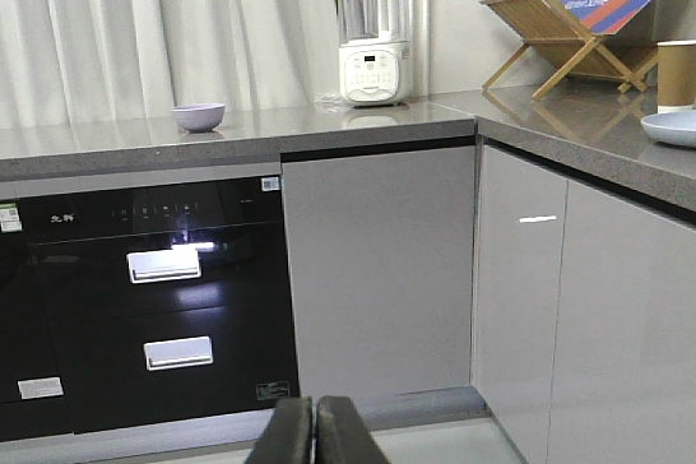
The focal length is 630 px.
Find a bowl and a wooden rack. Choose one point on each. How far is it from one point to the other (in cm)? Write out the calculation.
Bowl: at (200, 116), depth ≈ 150.0 cm
Wooden rack: at (560, 46), depth ≈ 170.3 cm
Difference in the image plane ≈ 95.4 cm
Depth difference = 170.3 - 150.0 = 20.3 cm
Total distance = √(difference in the image plane² + depth difference²) = √(95.4² + 20.3²) = 97.5 cm
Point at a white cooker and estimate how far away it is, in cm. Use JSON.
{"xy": [374, 72], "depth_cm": 172.9}
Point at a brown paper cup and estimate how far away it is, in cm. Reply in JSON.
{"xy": [681, 74], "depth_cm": 107.4}
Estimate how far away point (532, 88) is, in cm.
187.7
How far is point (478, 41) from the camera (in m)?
1.988
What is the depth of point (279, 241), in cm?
151.2
